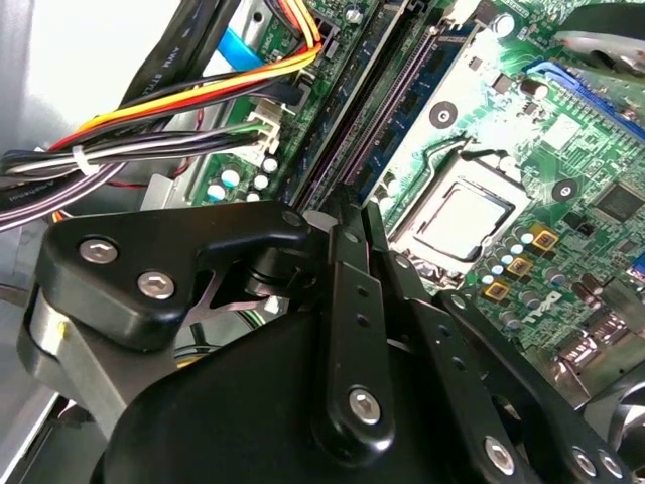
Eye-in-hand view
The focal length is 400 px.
Let me know the depth of the spot at (544, 168). Measure in millimetres. Roughly is fine. Tell me briefly.

Estimated at 184 millimeters.

What's the depth of the spot at (446, 20) in this frame, in millimetres? Roughly is fine. Tell me briefly.

That's 139 millimeters.

So is the spot at (550, 397) further from the camera than 40 millimeters, would you say? Return a boolean.

true

How far does the spot at (632, 137) sit from the spot at (436, 180), in millimetres? Roughly is fine. Tell me briefly.

Looks like 90 millimeters.

Can you tell how far the spot at (66, 98) is from the camera, in millimetres? Roughly is fine. Tell me briefly.

Depth: 181 millimeters.

